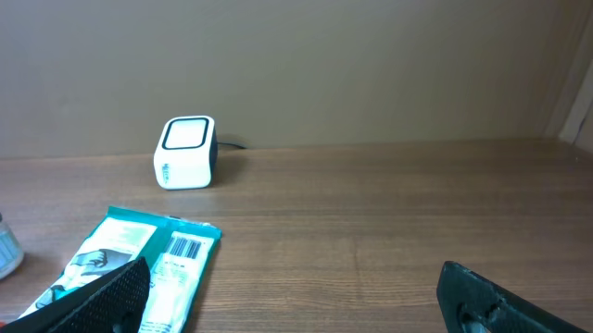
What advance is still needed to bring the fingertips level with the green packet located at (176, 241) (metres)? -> 0.203
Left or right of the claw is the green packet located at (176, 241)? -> left
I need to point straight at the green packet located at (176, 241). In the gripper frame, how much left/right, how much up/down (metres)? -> left: 0.136 / down: 0.151
